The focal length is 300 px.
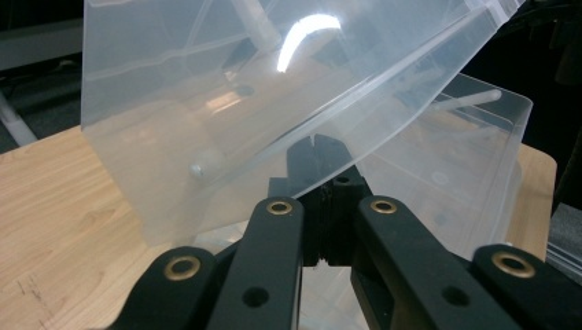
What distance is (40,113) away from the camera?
4.836ft

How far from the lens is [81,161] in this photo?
387 millimetres

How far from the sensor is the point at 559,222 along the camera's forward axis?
121.2cm

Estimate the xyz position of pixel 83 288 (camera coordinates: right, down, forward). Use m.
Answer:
(-0.192, 0.113, 0.272)

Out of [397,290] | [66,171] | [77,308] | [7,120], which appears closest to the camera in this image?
[397,290]

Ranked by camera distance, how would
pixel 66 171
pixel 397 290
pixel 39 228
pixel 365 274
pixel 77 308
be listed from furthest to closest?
pixel 66 171
pixel 39 228
pixel 77 308
pixel 365 274
pixel 397 290

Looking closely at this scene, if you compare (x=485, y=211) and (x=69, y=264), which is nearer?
(x=69, y=264)

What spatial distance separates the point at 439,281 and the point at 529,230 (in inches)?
16.95

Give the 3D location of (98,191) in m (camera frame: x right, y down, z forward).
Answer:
(-0.231, 0.032, 0.354)

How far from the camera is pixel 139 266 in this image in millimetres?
292

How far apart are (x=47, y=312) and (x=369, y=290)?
308 mm

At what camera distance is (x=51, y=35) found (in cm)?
135.6

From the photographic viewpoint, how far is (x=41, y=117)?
1453mm

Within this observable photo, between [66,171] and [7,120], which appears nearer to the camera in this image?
[66,171]

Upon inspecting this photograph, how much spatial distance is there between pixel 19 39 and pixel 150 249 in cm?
154.3

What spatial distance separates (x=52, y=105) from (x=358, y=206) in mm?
1948

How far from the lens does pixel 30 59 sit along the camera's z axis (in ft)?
4.403

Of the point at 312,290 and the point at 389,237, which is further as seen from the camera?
the point at 312,290

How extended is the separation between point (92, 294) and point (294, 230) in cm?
28.9

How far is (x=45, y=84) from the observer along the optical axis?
1663 millimetres

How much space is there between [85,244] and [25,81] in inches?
76.71

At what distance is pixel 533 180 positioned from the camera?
447 millimetres

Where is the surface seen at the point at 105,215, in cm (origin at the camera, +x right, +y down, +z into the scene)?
(-20.8, 5.6, 33.1)
